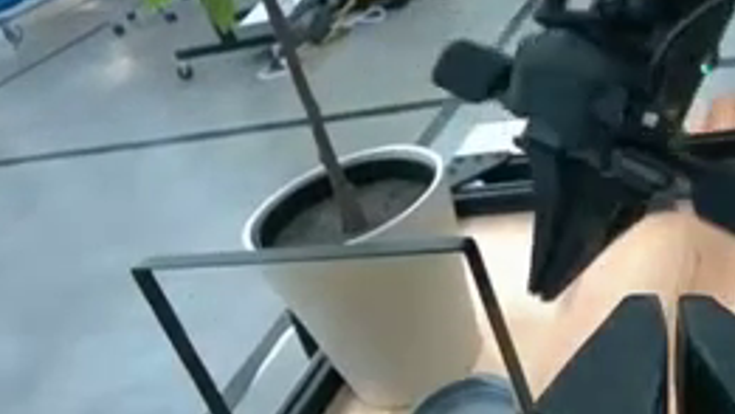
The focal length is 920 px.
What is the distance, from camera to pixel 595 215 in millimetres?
422

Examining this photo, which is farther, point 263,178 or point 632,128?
point 263,178

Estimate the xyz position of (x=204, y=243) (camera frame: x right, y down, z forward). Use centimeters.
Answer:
(-50.6, 11.7, 318.9)

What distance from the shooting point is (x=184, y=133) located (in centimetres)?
419.3

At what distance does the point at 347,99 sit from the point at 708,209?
3.48 m

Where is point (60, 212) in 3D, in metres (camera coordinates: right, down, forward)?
(-1.143, 0.017, 3.890)

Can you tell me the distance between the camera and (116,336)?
9.352 ft

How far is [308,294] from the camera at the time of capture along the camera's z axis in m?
0.57

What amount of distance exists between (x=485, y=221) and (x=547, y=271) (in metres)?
0.35

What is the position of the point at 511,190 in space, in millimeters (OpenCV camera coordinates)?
(126, -15, 793)

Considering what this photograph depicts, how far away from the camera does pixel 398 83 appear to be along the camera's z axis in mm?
3807

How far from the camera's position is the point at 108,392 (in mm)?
2607

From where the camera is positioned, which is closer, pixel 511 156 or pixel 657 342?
pixel 657 342

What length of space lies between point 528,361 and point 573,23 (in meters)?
0.30

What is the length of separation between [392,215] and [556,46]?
0.24 meters

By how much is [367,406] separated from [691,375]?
0.57 metres

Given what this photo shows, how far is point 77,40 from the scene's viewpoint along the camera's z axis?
6.27 meters

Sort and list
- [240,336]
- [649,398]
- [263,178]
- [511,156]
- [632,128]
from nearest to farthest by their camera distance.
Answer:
1. [649,398]
2. [632,128]
3. [511,156]
4. [240,336]
5. [263,178]

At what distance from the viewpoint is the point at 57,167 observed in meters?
4.40

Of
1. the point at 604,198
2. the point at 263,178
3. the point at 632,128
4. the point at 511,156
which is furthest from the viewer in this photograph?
the point at 263,178

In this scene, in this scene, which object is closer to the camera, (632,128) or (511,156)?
(632,128)

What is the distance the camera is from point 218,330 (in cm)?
266.1

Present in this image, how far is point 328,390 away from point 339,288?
124 millimetres
